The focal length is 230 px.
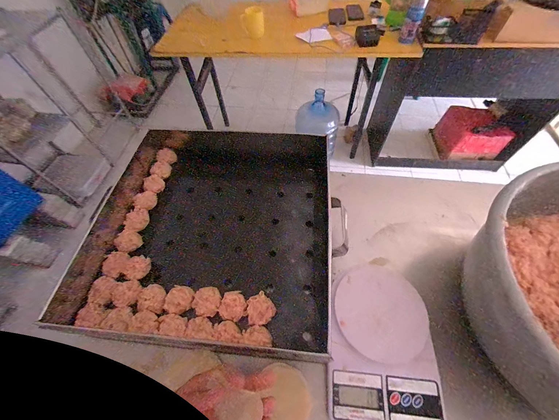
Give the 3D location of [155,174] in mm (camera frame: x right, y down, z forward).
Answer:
(-270, -78, 515)

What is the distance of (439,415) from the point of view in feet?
1.018

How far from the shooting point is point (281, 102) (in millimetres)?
2062

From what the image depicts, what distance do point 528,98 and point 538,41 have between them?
412 millimetres

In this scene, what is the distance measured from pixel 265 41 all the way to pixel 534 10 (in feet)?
4.533

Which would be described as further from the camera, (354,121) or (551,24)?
(354,121)

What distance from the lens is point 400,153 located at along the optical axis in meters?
1.894

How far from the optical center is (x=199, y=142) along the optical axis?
1.552 ft

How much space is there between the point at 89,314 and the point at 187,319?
152 millimetres

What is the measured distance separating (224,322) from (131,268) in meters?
0.191

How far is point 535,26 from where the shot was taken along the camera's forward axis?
2.973 ft

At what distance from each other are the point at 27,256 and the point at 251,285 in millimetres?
293

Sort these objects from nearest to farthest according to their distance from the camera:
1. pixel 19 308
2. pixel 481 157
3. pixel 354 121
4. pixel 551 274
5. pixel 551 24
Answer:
pixel 19 308 → pixel 551 274 → pixel 551 24 → pixel 481 157 → pixel 354 121

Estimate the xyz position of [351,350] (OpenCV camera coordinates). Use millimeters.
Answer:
(105, 204, 342)

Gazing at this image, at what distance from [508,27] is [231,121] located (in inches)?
68.29

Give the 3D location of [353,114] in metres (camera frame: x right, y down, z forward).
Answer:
(0.560, -0.721, 1.763)

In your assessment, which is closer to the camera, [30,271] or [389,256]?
[30,271]

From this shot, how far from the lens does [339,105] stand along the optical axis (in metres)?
1.883

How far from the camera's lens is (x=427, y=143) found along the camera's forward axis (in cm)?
176.5

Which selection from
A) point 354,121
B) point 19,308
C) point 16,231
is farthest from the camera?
point 354,121

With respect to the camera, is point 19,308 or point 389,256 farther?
point 389,256

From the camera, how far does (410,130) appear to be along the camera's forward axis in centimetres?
178.6

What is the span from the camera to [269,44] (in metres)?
1.685
